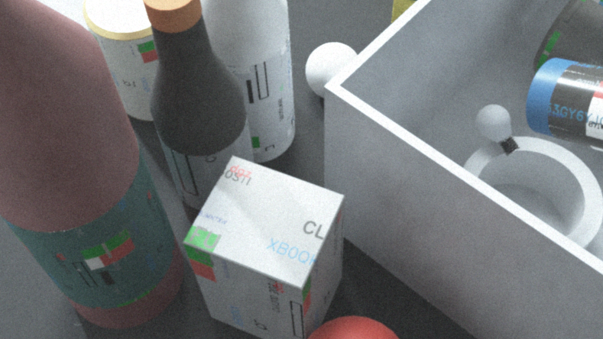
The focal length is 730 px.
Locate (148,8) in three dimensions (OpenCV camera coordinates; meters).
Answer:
(-0.080, -0.084, 0.377)

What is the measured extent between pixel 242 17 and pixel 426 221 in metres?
0.174

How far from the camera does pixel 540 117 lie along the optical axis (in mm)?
435

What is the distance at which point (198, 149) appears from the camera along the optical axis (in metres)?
0.457

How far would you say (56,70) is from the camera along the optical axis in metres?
0.324

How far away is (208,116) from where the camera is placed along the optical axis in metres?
0.438

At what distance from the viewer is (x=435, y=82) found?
55.8 cm

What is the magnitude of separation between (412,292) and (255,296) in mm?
140

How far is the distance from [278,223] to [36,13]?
17.9 cm

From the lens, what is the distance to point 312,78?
601 millimetres

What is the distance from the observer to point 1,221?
573mm

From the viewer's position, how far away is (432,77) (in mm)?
547

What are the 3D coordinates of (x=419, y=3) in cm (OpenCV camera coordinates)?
(7.3, -10.4, 45.3)

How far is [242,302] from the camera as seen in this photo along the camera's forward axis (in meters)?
0.468

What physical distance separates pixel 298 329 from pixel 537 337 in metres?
0.148

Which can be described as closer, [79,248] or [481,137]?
[79,248]

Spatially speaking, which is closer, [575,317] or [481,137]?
[575,317]

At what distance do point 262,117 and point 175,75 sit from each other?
0.136 meters

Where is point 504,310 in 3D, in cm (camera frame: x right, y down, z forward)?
(12.7, 8.8, 45.4)

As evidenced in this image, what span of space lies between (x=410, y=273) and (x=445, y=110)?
164 mm
